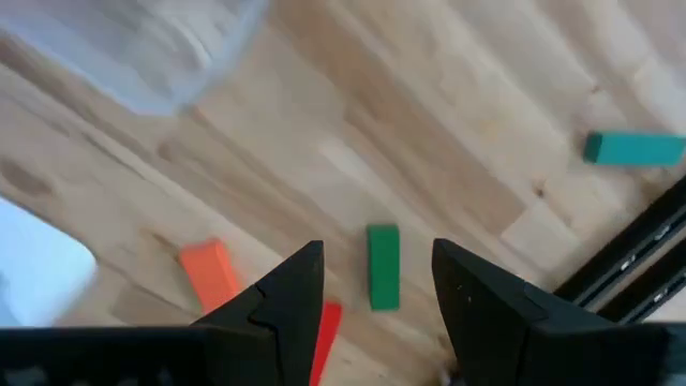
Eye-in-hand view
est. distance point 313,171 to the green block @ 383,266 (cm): 10
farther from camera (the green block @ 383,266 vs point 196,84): green block @ 383,266
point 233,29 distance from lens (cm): 23
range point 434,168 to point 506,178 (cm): 6
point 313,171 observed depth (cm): 27
